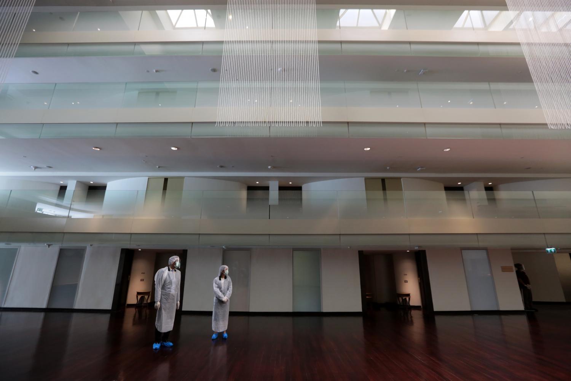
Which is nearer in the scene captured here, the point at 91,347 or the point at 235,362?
the point at 235,362

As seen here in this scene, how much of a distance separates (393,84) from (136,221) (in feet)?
29.1

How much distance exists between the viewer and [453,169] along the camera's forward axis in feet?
29.8

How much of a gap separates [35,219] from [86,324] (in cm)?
385

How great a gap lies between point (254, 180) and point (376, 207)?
15.4ft

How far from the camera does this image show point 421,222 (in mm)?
7941

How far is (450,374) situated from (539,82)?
239 inches

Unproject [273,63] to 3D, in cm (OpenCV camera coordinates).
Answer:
(-29, -312, 621)

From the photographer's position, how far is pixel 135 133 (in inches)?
273

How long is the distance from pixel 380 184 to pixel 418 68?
13.2 feet

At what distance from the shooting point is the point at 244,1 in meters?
7.13

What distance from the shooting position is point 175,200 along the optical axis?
27.0 ft

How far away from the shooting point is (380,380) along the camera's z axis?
3395 mm

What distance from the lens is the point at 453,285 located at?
9.00m

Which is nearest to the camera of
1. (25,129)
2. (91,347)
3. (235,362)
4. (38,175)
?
(235,362)

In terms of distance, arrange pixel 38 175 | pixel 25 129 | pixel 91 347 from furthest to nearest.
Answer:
1. pixel 38 175
2. pixel 25 129
3. pixel 91 347

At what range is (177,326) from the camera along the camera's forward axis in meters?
6.72

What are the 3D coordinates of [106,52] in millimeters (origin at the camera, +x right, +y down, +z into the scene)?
(-5326, -4084, 7492)

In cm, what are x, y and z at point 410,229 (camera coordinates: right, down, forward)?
(388, 123, 786)

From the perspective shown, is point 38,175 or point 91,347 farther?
point 38,175

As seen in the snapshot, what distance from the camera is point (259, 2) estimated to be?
696cm

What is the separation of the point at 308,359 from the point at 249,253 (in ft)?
17.3
